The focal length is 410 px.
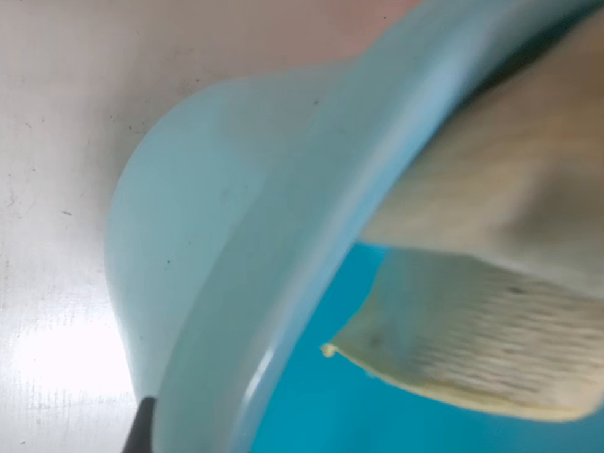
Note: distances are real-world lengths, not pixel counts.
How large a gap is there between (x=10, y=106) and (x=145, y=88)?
0.278 feet

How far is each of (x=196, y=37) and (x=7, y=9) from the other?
0.390 ft

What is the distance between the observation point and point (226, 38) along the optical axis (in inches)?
10.71

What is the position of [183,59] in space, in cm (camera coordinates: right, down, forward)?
(-7.8, -10.5, 25.8)

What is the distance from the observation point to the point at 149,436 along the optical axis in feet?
0.242

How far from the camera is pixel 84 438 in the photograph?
27.3 centimetres

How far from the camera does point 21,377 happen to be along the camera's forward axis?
0.788 feet

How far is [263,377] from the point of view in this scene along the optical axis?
0.220 feet

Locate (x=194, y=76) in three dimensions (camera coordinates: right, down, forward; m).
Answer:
(-0.073, -0.095, 0.264)

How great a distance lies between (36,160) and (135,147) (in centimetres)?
6.4

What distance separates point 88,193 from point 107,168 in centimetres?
2.0

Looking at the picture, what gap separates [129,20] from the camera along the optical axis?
0.234 meters

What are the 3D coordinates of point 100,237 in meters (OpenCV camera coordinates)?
(-0.133, 0.008, 0.251)

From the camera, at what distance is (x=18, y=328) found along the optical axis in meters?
0.233

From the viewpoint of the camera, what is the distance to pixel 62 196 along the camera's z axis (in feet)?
0.762

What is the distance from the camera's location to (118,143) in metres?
0.246
